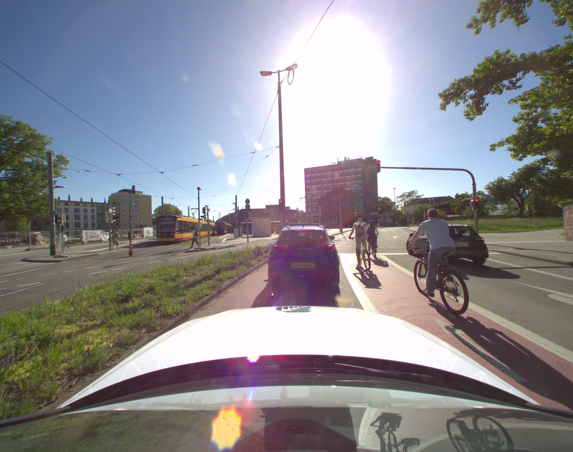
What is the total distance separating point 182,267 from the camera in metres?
6.95

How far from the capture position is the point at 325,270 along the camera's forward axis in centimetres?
498

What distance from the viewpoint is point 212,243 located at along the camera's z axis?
73.4 feet

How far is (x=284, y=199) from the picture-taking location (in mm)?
14603

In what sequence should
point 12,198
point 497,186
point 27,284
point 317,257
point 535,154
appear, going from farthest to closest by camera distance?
point 497,186 > point 12,198 > point 535,154 > point 27,284 > point 317,257

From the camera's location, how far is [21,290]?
5978mm

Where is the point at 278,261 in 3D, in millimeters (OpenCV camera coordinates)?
(-283, 871, 5108)

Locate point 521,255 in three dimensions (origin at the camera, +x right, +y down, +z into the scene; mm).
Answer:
(10197, 1351, 9454)

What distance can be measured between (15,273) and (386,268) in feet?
48.8

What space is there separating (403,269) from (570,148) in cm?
1157

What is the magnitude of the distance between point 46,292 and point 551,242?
75.7 feet

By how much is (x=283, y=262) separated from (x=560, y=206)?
24020mm

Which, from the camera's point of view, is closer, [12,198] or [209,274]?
[209,274]

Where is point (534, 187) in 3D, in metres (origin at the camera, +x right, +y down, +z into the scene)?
(14.79, -2.26, 13.01)

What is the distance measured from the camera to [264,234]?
32665mm

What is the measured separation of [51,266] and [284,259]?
13113 millimetres

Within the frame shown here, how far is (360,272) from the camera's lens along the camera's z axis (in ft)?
23.0

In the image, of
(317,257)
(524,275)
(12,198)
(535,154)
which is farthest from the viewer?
(12,198)

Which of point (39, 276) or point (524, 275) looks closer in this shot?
point (524, 275)

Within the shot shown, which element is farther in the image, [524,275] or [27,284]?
[27,284]

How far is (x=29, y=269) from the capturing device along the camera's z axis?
10.0m

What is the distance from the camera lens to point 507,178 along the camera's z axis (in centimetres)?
4307

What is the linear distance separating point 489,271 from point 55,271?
53.5 ft
